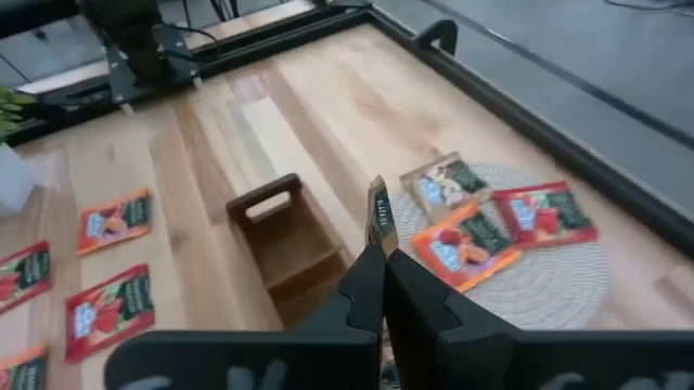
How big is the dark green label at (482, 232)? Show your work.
Real span ≈ 3.9 cm
Opposite edges: (469, 219), (500, 250)
Span in the image = √((500 − 469)² + (250 − 219)²) = 44 px
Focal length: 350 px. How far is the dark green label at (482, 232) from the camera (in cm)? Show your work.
Depth = focal length × real span / span in the image = 350 × 3.9 / 44 = 31.0 cm
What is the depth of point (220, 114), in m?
0.491
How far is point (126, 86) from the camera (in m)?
0.510
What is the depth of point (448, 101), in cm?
46.4
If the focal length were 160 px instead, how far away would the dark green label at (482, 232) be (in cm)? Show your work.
Depth = focal length × real span / span in the image = 160 × 3.9 / 44 = 14.2 cm
